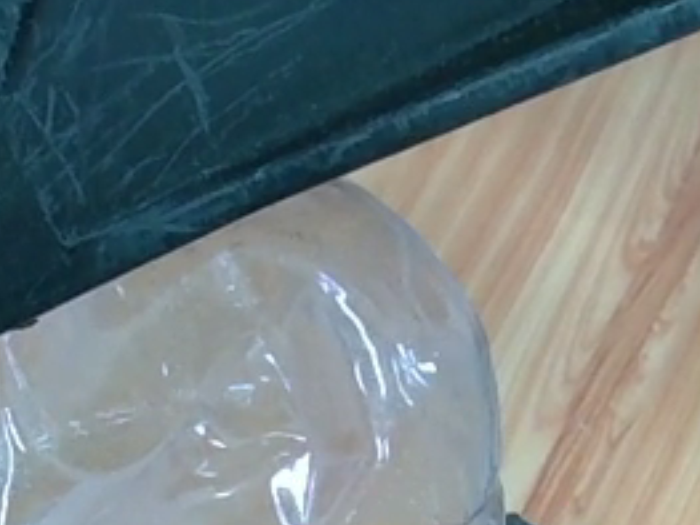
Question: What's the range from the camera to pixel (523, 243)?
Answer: 0.412 m

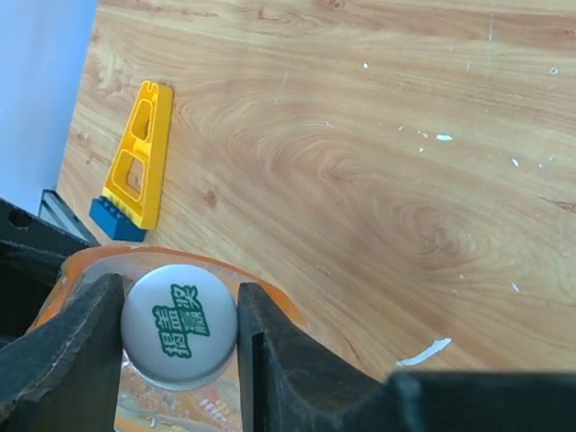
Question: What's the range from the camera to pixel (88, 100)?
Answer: 0.630 m

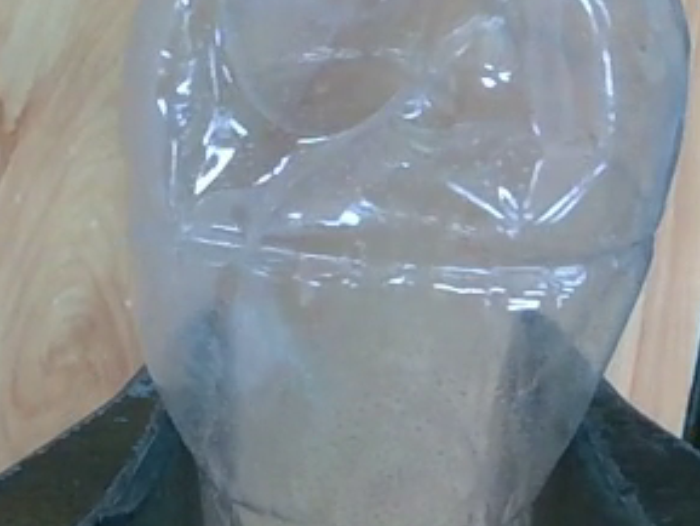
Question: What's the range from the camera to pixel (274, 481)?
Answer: 0.096 m

